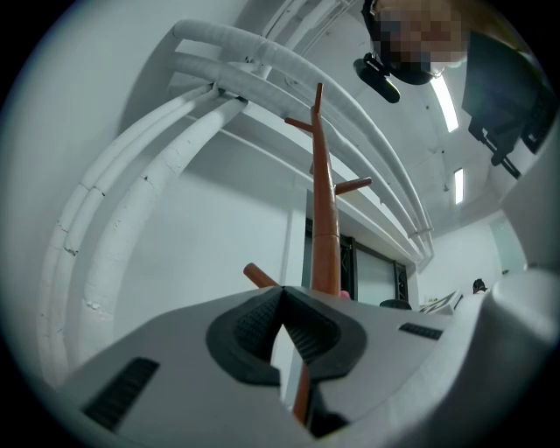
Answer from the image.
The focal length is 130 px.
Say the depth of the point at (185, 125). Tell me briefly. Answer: Its depth is about 52.8 cm.
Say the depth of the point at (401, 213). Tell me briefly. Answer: Its depth is about 111.8 cm.
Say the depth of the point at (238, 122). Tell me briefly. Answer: Its depth is about 65.8 cm.
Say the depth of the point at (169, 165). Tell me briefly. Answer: Its depth is about 25.1 cm.
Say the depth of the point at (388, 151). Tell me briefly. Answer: Its depth is about 62.8 cm.
